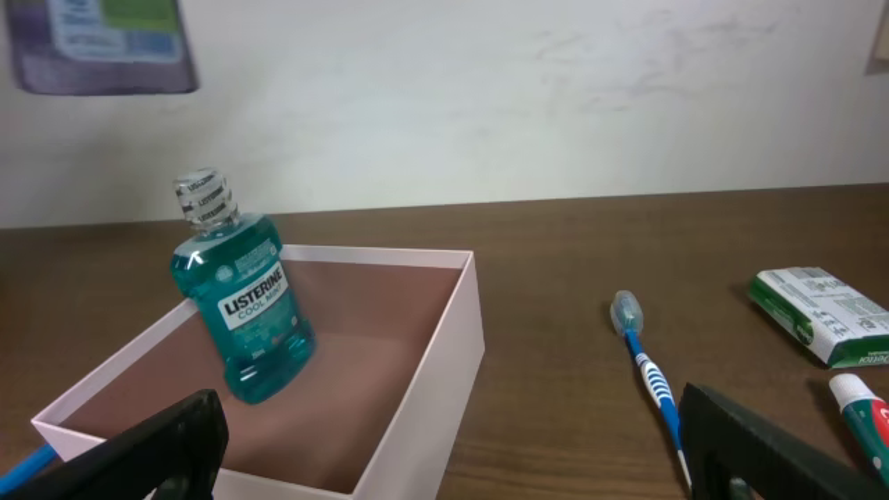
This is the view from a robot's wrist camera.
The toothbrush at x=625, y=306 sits 11.9 inches from the gripper's fingertips.
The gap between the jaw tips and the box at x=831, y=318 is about 13.4 inches.
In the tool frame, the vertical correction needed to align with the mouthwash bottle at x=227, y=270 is 2.6 inches down.
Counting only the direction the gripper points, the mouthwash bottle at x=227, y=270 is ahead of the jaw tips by 7.6 inches.
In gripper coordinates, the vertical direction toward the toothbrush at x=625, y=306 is down.
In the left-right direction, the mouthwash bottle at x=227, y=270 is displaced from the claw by 5.6 inches left.
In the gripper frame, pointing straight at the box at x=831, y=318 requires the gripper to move down.
